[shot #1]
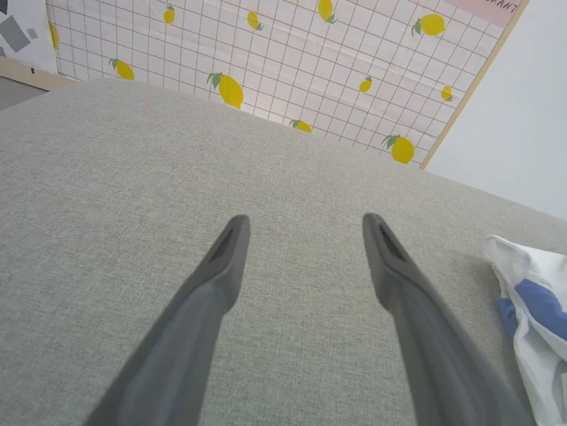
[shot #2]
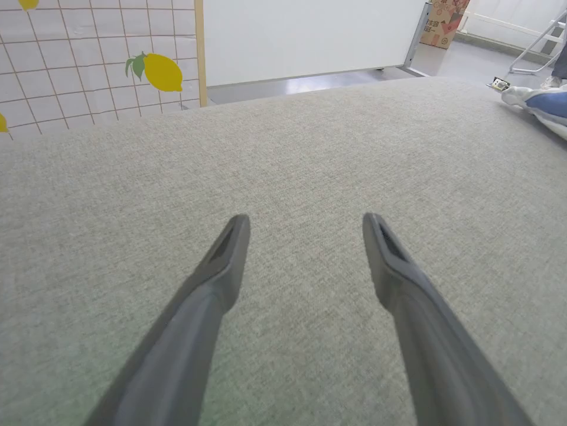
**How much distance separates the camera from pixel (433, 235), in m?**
0.158 meters

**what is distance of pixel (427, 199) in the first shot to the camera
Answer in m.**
0.356 meters

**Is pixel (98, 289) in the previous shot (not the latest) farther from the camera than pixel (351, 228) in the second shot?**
yes

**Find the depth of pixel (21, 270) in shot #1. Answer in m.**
0.172 meters

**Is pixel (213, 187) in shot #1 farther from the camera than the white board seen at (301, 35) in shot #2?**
no

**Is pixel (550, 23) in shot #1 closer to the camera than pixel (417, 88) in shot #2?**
no

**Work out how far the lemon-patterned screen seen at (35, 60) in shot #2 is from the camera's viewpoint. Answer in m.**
0.513 meters

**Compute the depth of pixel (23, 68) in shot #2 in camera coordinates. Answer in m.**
0.513 meters

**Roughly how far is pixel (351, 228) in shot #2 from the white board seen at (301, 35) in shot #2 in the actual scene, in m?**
1.046 meters

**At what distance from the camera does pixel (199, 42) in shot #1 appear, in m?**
0.829 meters

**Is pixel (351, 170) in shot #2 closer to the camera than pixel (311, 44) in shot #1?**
yes

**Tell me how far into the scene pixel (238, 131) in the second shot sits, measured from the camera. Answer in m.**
0.218 meters

